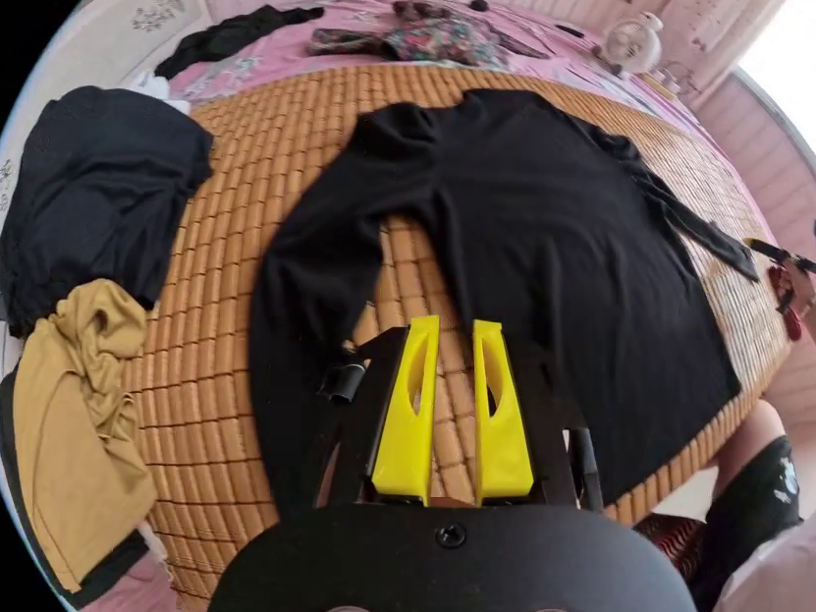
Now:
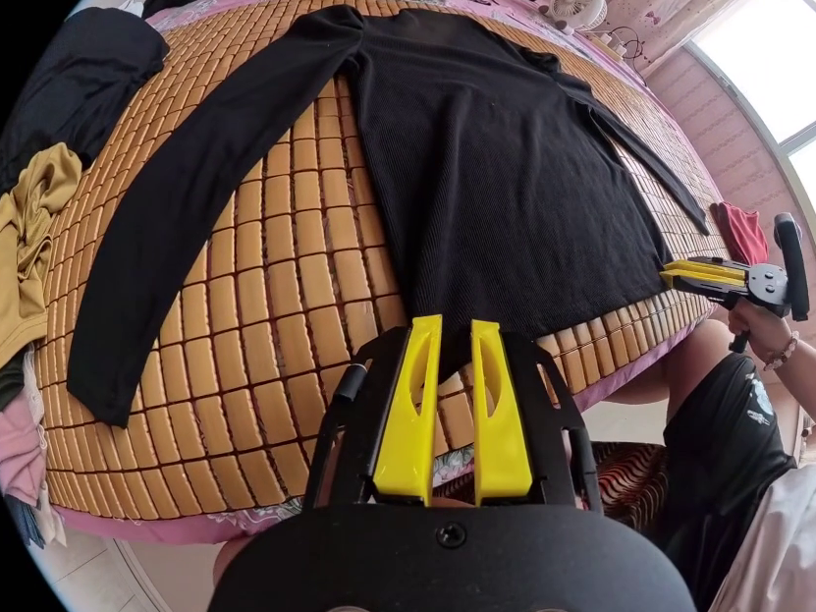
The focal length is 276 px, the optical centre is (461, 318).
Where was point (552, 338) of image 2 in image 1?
[627, 495]
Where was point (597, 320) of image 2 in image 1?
[663, 467]
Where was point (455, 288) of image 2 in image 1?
hidden
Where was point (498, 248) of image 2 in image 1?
[593, 431]
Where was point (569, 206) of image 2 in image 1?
[651, 359]
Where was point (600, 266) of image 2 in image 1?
[671, 414]
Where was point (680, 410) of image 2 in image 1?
[723, 493]
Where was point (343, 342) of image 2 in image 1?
hidden
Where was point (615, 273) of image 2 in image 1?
[681, 415]
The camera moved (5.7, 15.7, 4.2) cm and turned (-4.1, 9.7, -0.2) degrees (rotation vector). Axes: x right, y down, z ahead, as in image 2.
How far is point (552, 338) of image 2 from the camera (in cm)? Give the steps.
Match in image 1: (627, 495)
Lens distortion: too large to triangulate
Depth by eye ≈ 23.6 cm
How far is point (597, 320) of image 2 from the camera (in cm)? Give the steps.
Match in image 1: (663, 467)
Lens distortion: too large to triangulate
Depth by eye ≈ 26.4 cm
